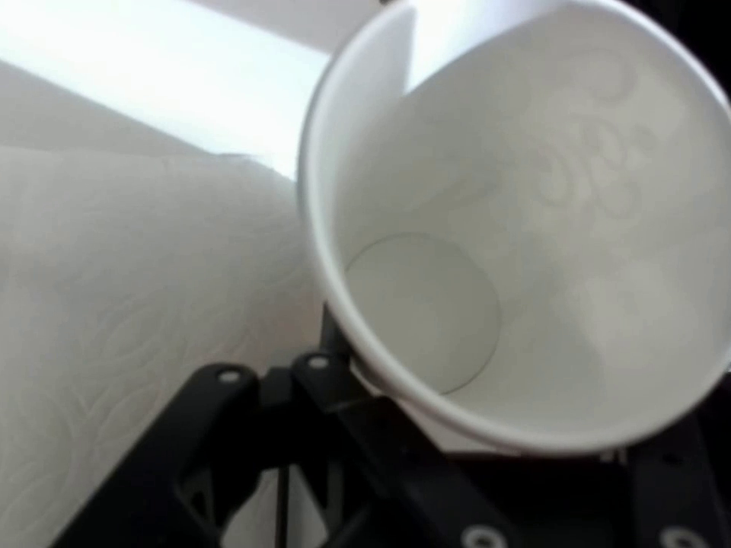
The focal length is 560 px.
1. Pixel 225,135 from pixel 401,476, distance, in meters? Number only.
0.169
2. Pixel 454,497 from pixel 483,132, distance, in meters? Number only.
0.105
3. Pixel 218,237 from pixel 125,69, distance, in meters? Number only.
0.079
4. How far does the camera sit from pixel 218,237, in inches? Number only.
8.1
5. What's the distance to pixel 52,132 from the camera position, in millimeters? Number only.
204
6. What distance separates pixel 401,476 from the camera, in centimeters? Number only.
8.3
